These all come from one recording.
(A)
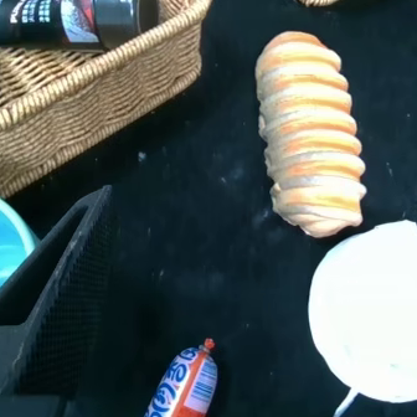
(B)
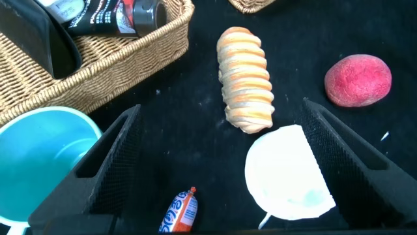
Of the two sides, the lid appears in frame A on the left.
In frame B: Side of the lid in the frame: right.
